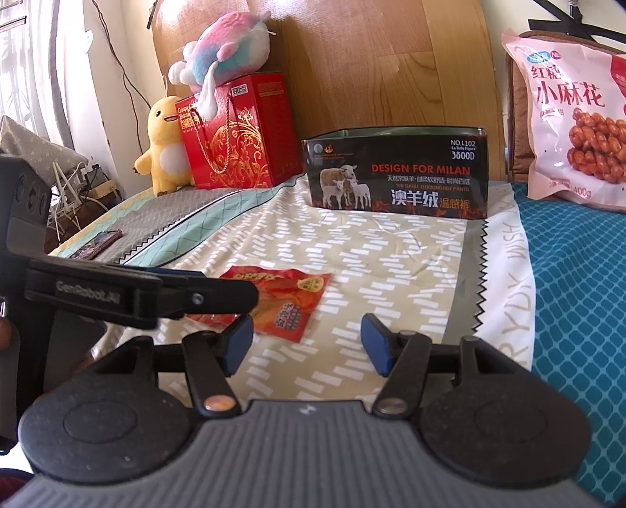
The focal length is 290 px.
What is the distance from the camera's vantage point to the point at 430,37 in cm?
30.7

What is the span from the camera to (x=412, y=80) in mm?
366

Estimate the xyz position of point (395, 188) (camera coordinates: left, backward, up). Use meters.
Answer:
(-0.092, -0.284, 0.064)

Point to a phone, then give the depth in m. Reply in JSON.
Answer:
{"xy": [98, 244], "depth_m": 0.400}

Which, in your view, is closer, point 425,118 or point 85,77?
point 425,118

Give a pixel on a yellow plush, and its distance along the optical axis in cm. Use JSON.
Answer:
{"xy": [166, 145], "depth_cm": 54.4}

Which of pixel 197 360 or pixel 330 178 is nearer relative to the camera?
pixel 197 360

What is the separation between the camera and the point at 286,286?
20.6 cm

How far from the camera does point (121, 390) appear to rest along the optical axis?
0.05m

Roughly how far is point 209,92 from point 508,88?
1.475 feet

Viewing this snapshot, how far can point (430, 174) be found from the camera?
0.26 m

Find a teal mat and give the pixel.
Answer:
(579, 313)

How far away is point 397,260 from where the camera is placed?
216 mm

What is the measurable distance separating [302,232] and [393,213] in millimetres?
96

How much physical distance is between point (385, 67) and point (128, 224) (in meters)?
0.51

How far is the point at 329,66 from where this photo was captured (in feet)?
1.37

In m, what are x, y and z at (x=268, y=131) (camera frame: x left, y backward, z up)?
(0.061, -0.450, 0.196)

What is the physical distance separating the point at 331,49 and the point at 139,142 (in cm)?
66.4

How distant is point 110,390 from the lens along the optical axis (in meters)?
0.05

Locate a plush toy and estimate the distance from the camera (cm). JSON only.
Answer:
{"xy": [225, 49], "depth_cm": 35.0}

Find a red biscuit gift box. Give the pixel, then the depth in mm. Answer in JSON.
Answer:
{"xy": [240, 135], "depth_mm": 458}

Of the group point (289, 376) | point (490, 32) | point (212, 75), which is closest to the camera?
point (289, 376)
